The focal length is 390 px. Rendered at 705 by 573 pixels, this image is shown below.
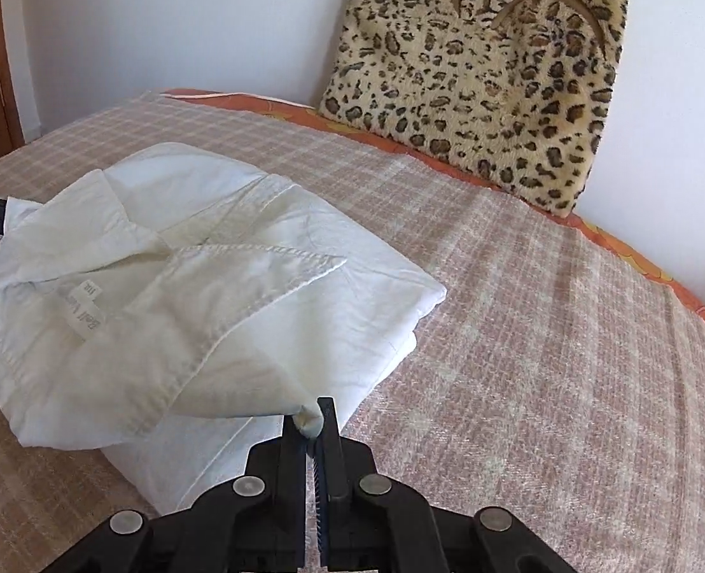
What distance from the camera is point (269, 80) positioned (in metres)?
0.62

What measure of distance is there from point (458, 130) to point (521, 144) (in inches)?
3.12

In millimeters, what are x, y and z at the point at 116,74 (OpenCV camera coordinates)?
(-593, -571, 783)

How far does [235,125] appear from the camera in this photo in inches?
18.51

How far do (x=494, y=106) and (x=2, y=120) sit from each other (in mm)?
1750

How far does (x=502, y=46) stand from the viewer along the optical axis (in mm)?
392

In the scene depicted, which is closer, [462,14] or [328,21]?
[462,14]

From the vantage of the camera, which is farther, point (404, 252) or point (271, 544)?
point (404, 252)

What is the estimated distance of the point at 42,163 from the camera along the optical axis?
385 millimetres

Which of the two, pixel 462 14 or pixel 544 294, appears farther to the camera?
pixel 462 14

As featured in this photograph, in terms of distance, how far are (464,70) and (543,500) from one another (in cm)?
45.4

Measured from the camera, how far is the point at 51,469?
0.450ft

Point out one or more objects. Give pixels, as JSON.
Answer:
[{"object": "shirt", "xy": [196, 309]}]

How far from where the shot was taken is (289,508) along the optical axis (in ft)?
0.23

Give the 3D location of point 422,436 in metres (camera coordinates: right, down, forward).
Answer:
(0.038, 0.077, 0.193)

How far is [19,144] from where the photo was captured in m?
1.15

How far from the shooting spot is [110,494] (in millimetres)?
138
